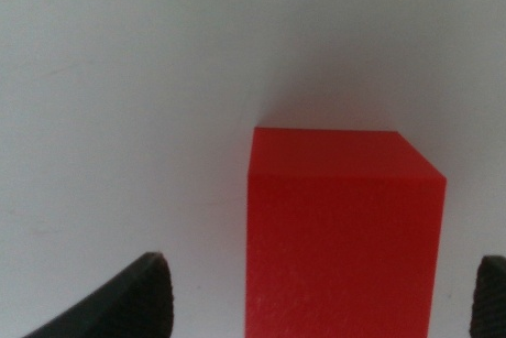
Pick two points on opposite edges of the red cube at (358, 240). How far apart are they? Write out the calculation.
True size ≈ 4.7 cm
Edge pixels: (246, 238), (437, 243)
Size in pixels = √((437 − 246)² + (243 − 238)²) = 191 px
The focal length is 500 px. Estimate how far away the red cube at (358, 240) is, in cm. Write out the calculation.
Distance from the camera = focal length × true size ÷ size in pixels = 500 × 4.7 ÷ 191 = 12.3 cm
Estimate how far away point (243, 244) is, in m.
0.17
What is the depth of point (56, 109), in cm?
15.5
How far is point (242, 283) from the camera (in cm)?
17.5
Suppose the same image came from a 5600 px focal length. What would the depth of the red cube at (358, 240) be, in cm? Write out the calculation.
Distance from the camera = focal length × true size ÷ size in pixels = 5600 × 4.7 ÷ 191 = 137.8 cm
